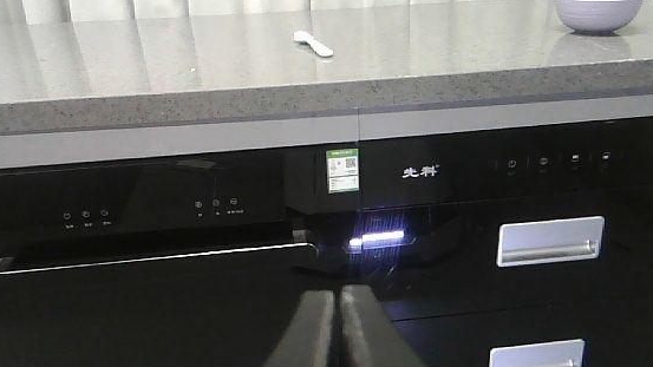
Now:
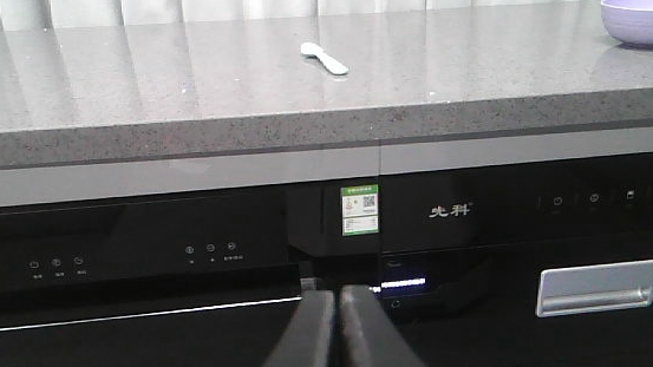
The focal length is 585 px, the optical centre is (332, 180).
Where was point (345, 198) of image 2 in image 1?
[330, 160]
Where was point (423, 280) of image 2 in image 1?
[400, 233]
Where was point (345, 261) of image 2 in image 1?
[331, 216]
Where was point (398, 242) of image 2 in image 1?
[376, 199]
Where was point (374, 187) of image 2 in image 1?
[355, 150]
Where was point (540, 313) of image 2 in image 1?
[500, 263]
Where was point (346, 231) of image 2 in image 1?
[331, 189]
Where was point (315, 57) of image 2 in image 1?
[306, 43]
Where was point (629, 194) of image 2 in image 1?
[574, 157]
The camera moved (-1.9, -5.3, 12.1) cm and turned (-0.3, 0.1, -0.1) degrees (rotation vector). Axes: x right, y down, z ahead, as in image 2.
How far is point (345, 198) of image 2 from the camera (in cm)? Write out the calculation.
Same point in image 1: (330, 160)
Lens distortion: small
Without the rotation = (330, 160) rotated by (0.3, -0.1, 0.1) degrees = (329, 157)
Disparity in y = 157 - 198 = -41 px
Pixels from centre = 157 - 180 = -23 px
Depth = (focal length · move down - pixels from centre · move ahead) / disparity = (585 · (-5.3) - (-23) · 12.1) / (-41) = (-3100.5 - (-278.3)) / (-41) = -2822.2 / (-41) = 68.8 cm
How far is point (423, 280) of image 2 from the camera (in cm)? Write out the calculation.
Same point in image 1: (400, 233)
Lens distortion: small
Without the rotation = (400, 233) rotated by (0.3, -0.1, 0.1) degrees = (399, 230)
Disparity in y = 230 - 280 = -50 px
Pixels from centre = 230 - 180 = 50 px
Depth = (focal length · move down - pixels from centre · move ahead) / disparity = (585 · (-5.3) - 50 · 12.1) / (-50) = (-3100.5 - 605) / (-50) = -3705.5 / (-50) = 74.1 cm
